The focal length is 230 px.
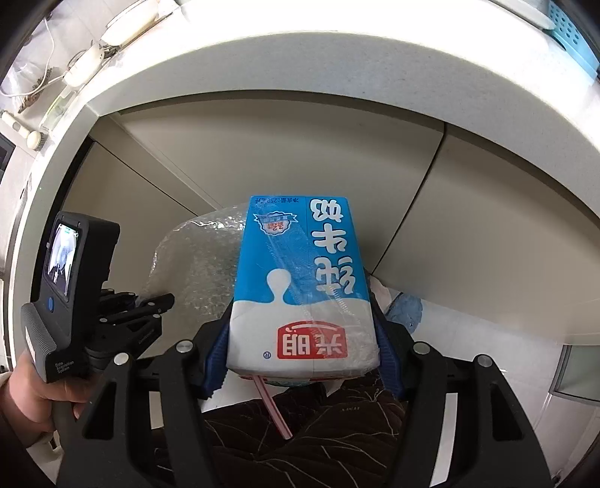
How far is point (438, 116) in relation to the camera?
7.7 cm

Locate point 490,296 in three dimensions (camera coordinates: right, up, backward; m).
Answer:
(0.343, -0.095, -0.319)

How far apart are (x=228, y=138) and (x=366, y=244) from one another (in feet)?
0.846

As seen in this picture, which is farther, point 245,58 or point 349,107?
point 349,107

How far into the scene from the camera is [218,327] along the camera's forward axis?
8.6 centimetres

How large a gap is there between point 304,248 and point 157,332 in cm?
12.8

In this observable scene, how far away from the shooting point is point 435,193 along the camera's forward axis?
15.9 centimetres

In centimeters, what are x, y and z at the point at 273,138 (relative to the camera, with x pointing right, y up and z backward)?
(-2.7, 9.0, -18.1)

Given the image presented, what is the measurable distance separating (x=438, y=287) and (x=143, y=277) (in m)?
0.619

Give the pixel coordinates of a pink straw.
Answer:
[271,405]

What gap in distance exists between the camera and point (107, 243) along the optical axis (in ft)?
0.338

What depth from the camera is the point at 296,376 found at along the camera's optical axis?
7.9 cm

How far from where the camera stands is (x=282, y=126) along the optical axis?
6.27 inches

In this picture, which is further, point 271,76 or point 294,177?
point 294,177

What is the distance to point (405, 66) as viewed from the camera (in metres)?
0.062

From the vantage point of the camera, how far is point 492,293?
0.302 meters

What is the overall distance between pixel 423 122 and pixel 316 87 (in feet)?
0.200

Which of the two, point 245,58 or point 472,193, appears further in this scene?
point 472,193
